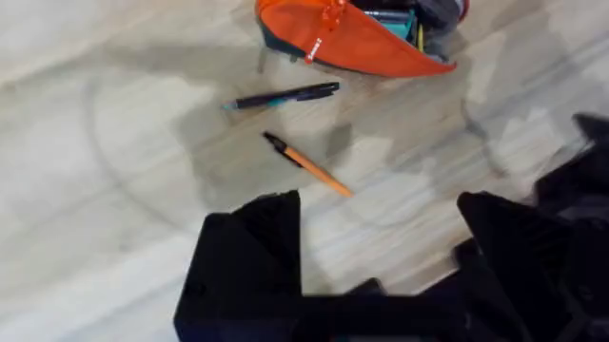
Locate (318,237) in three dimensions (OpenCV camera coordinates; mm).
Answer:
(22, 87, 472)

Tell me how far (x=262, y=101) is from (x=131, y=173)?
0.555 ft

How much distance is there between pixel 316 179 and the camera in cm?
45.3

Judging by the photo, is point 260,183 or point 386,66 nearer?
point 386,66

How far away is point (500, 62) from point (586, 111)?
0.629 feet

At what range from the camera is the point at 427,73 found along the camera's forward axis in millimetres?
403

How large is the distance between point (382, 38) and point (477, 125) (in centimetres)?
24.0

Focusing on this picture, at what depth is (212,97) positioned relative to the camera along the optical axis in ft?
1.308

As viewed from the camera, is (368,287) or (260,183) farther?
(368,287)

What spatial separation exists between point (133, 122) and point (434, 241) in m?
0.443

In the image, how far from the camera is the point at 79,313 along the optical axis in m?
0.407

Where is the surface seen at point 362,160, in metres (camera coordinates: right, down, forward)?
(0.081, -0.019, 0.465)

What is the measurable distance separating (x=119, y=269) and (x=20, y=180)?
5.51 inches

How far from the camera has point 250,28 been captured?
1.295 ft

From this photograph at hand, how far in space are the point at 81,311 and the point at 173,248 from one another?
12.6cm

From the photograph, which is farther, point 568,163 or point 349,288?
point 568,163

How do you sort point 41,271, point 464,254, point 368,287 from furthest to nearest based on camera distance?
point 464,254 > point 368,287 > point 41,271

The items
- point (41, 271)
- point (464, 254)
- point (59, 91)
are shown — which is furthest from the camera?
point (464, 254)

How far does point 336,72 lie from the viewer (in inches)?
16.97

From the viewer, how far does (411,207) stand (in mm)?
503

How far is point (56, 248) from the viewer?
0.387 metres

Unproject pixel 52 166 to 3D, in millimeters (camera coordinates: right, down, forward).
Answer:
(-266, -8, 370)

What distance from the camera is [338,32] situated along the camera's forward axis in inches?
13.77
